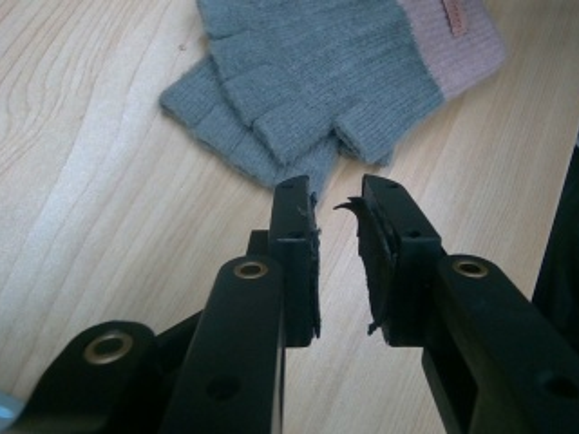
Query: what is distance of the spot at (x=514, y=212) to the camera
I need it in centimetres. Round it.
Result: 22 centimetres
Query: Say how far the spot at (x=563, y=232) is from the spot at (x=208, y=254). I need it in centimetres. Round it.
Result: 24 centimetres
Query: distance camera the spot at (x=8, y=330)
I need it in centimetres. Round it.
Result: 16 centimetres
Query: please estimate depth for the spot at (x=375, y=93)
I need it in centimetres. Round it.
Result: 21 centimetres
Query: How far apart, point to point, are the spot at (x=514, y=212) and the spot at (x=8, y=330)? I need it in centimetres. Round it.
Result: 26 centimetres
